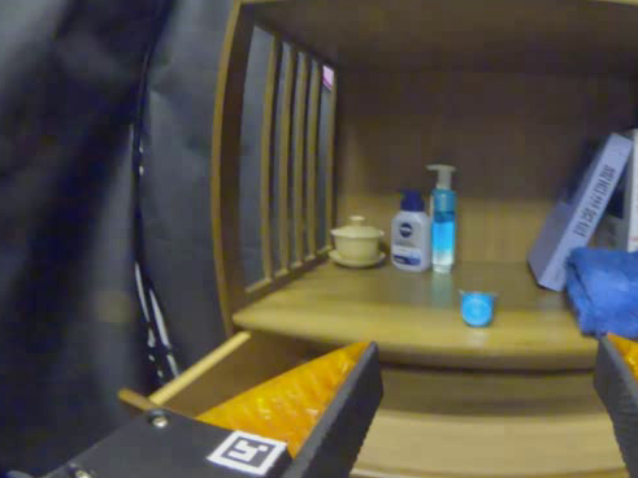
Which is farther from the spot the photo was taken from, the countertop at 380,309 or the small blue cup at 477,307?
the countertop

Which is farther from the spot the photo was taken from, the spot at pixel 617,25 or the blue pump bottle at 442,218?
the blue pump bottle at 442,218

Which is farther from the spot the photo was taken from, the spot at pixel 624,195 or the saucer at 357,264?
the saucer at 357,264

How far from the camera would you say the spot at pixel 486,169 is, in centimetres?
around 66.9 cm

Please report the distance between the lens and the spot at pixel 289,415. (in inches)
around 4.2 in

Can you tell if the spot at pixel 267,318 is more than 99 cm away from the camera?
no

